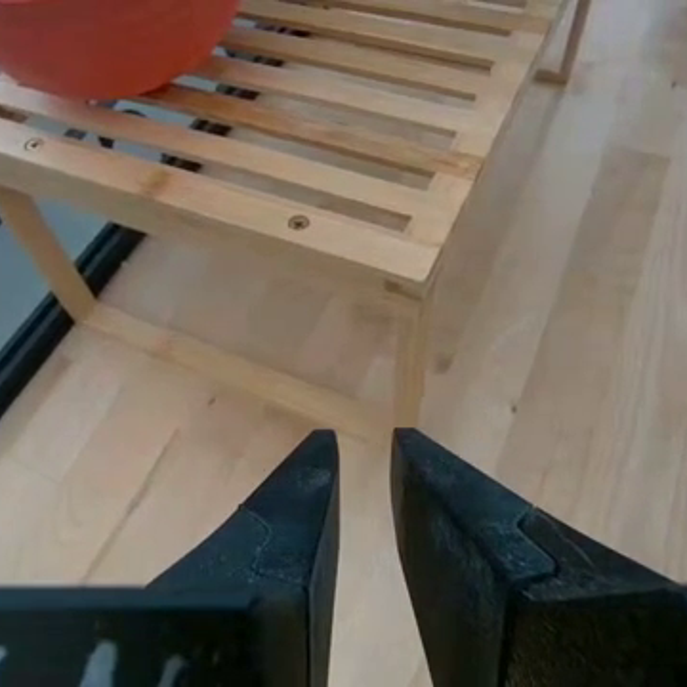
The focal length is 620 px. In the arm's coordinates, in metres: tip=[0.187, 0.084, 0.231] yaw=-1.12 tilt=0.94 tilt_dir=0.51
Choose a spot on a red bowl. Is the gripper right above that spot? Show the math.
Red bowl: at (81, 48)
Spot straight below the gripper: (373, 652)
Gap right in the image ≈ -0.098 m
Gap up in the image ≈ 0.175 m
Image right, in the arm's axes = (cos(yaw), sin(yaw)) = (cos(-1.12), sin(-1.12)) = (0.436, -0.900)
Image up, in the arm's axes = (-sin(yaw), cos(yaw)) = (0.900, 0.436)
Move = gap right × image right + gap up × image up = -0.098 × (0.436, -0.900) + 0.175 × (0.900, 0.436) = (0.115, 0.164) m
Target = tip + move = (0.187, 0.084) + (0.115, 0.164) = (0.302, 0.248) m
Length of the move = √(0.115² + 0.164²) = 0.200 m
Lined up (within 0.02 m)? 0.200 ≥ 0.02, so no
